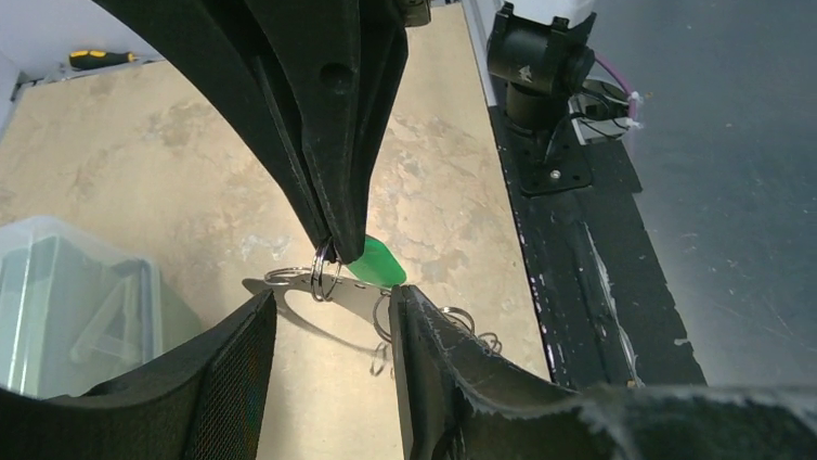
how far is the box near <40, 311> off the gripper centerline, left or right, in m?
Left: 0.190 metres.
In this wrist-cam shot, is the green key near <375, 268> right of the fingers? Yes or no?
Yes.
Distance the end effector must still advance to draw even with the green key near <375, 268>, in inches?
About 0.7 inches.
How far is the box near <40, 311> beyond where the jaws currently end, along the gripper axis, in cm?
About 6.5 centimetres.
